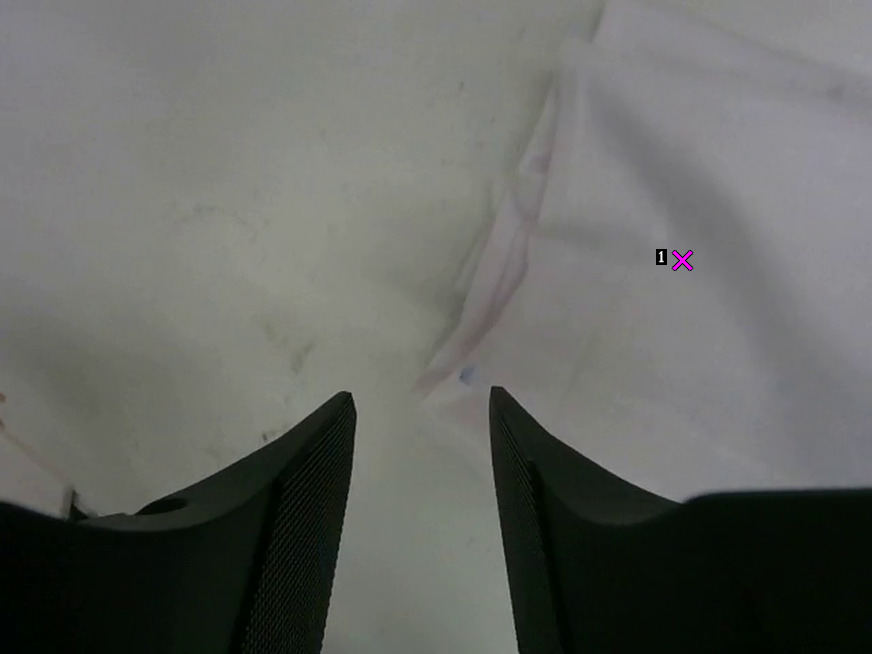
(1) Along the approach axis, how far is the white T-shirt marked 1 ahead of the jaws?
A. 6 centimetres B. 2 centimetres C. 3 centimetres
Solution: A. 6 centimetres
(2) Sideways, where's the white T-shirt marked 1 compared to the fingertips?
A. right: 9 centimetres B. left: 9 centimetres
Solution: A. right: 9 centimetres
